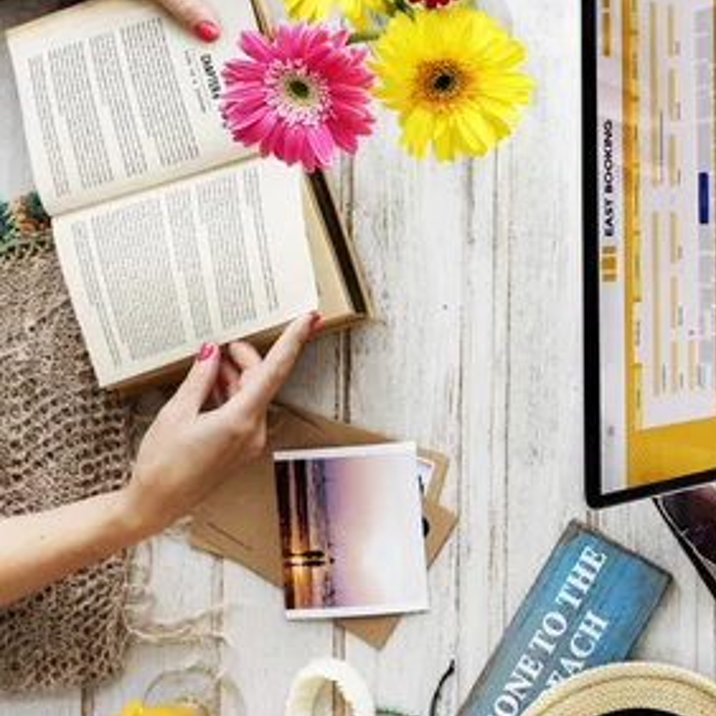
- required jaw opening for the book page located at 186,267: 0.11 m
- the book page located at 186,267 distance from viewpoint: 1.49 m
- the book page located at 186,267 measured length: 0.16 m
